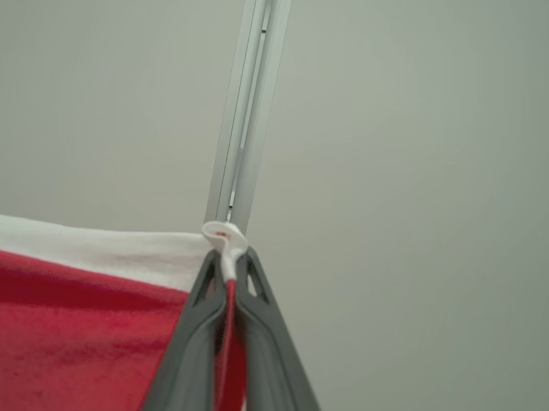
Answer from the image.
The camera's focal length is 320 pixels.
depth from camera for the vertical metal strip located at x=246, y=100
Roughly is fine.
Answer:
0.53 metres from the camera.
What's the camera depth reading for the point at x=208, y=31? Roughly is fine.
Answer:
0.54 metres, roughly.
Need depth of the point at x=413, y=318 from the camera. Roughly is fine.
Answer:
That's 0.51 metres.
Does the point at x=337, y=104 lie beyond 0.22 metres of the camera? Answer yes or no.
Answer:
yes
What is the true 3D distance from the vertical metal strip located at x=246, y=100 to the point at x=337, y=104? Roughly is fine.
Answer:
Roughly 0.14 metres.
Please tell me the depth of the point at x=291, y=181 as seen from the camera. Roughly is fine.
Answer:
About 0.52 metres from the camera.
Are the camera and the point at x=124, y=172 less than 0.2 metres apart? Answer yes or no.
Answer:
no
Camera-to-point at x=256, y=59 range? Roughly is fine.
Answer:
The camera is 0.53 metres from the point at x=256, y=59.
